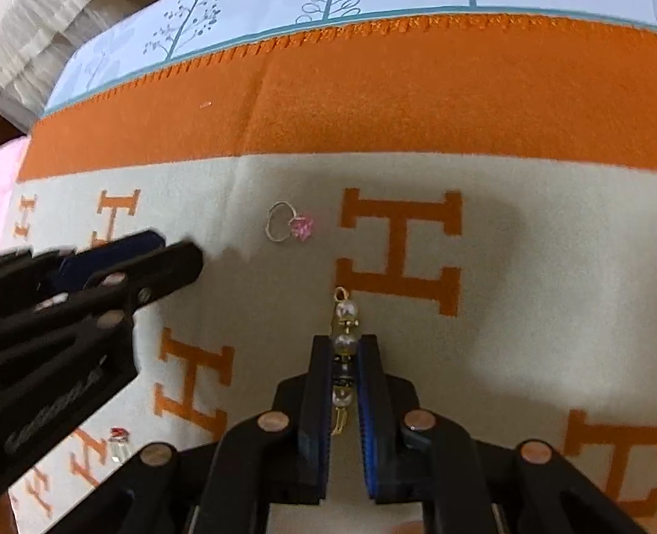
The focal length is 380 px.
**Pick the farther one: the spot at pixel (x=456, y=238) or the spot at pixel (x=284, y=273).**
the spot at pixel (x=284, y=273)

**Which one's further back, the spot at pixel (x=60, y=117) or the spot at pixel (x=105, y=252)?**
the spot at pixel (x=60, y=117)

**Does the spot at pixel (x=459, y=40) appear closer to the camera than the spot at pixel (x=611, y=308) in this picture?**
nope

